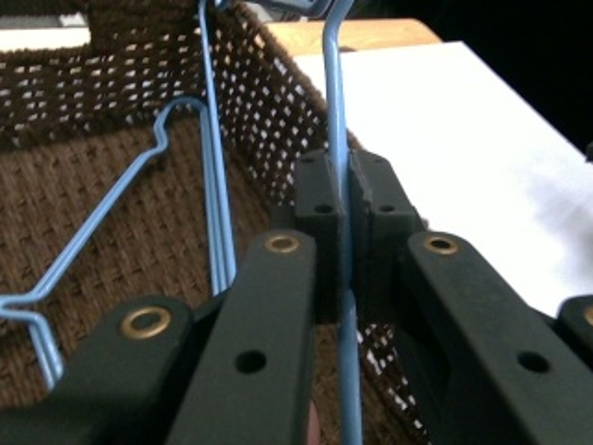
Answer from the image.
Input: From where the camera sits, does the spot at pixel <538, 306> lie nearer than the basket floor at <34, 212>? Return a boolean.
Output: false
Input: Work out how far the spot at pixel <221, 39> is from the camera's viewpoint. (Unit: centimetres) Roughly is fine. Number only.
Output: 31
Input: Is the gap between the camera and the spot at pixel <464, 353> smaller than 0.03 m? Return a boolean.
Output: false
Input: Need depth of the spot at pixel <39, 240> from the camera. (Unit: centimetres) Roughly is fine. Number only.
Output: 26
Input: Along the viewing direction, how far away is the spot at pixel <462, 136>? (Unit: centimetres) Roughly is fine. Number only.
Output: 51
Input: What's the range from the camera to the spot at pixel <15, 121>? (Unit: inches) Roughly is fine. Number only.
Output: 11
